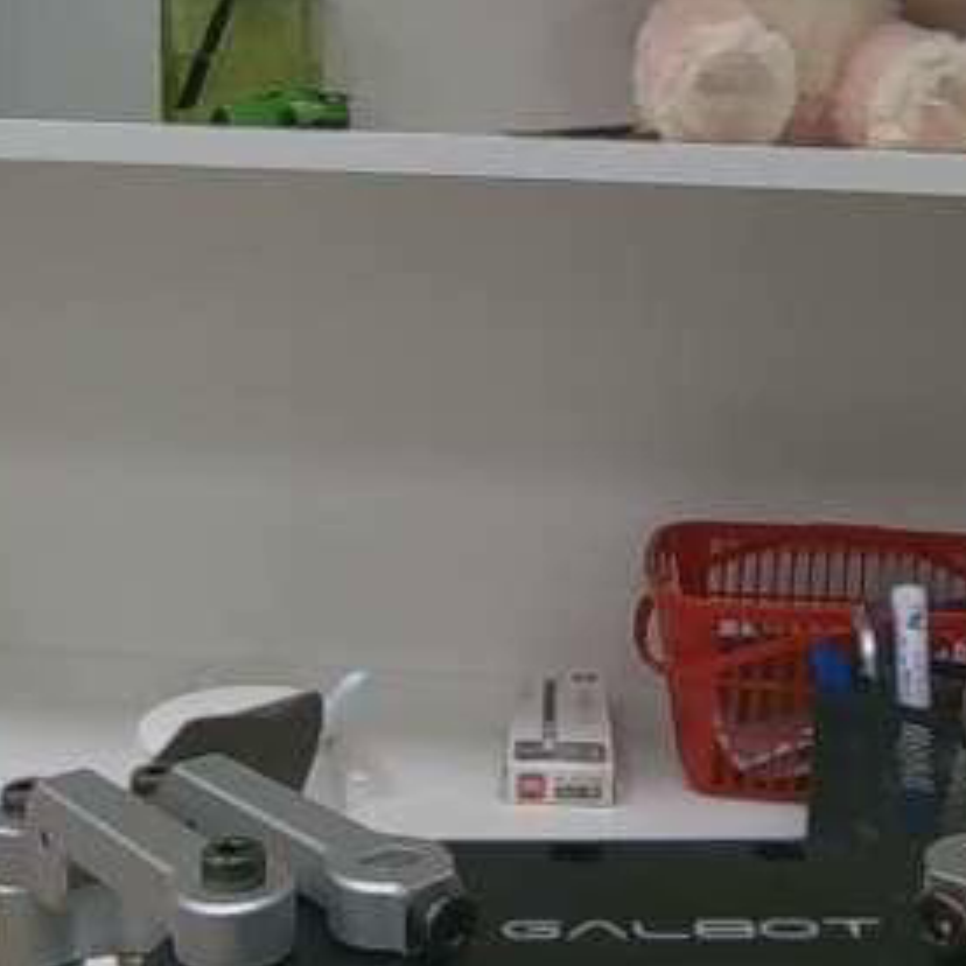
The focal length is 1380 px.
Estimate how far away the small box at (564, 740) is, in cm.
76.5
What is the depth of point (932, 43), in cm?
64.4
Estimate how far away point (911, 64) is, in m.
0.65
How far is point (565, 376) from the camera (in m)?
0.87
